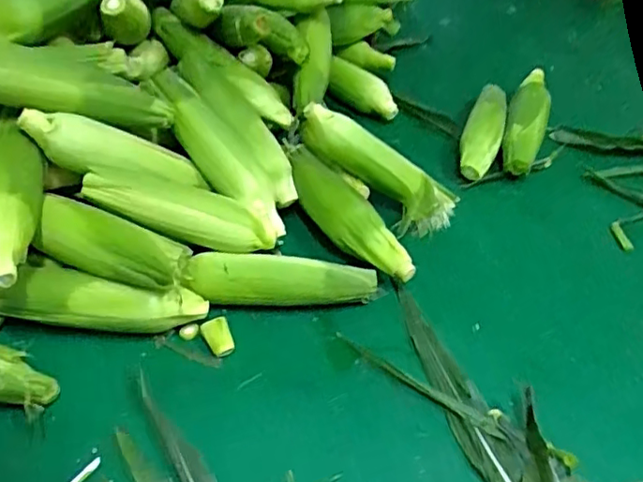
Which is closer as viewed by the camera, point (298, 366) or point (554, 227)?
point (298, 366)

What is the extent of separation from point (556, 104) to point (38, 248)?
959 millimetres

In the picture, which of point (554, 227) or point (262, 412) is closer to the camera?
point (262, 412)

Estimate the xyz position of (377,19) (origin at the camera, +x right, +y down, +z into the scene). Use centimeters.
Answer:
(9.2, -36.7, 97.8)

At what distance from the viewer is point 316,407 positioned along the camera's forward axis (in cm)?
56.8

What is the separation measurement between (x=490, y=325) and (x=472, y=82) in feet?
2.013

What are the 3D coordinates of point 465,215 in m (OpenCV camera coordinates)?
(0.189, -0.034, 0.775)

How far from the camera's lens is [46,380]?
533 millimetres

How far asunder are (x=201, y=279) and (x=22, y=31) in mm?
346

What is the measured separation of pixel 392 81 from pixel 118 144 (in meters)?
0.569

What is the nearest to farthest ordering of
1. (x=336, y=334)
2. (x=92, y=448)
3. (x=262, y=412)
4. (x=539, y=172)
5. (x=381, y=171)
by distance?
(x=92, y=448), (x=262, y=412), (x=336, y=334), (x=381, y=171), (x=539, y=172)

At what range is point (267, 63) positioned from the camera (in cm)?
82.0

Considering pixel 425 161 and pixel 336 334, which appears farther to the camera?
pixel 425 161

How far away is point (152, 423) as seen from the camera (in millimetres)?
530

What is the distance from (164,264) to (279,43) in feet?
1.279

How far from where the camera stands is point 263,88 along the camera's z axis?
770mm

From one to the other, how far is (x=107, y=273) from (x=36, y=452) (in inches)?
6.57

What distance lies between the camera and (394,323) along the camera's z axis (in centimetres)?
63.9

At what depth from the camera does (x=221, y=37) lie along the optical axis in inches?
30.80

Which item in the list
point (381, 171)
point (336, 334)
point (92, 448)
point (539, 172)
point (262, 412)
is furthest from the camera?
point (539, 172)

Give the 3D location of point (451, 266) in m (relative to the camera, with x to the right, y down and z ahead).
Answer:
(0.159, 0.032, 0.722)

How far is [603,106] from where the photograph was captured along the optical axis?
3.735 feet

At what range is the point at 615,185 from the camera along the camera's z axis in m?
0.854
